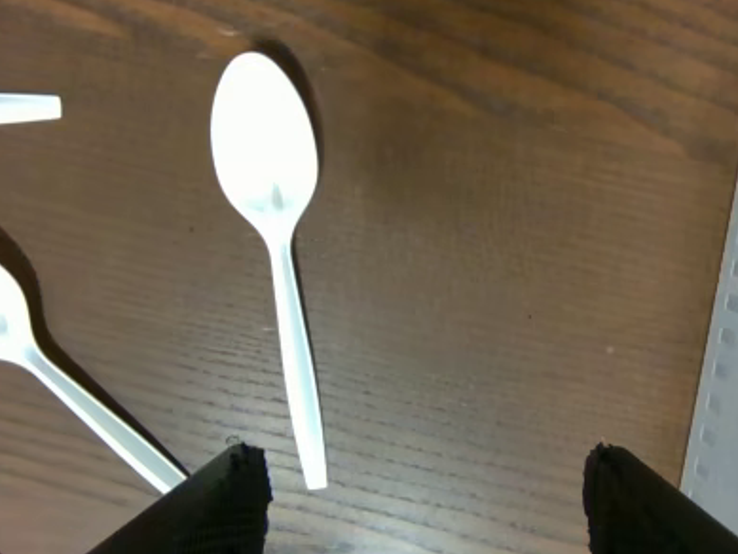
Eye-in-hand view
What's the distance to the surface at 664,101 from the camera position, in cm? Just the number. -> 23.4
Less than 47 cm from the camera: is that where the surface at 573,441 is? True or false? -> true
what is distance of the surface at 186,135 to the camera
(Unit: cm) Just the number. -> 23.8
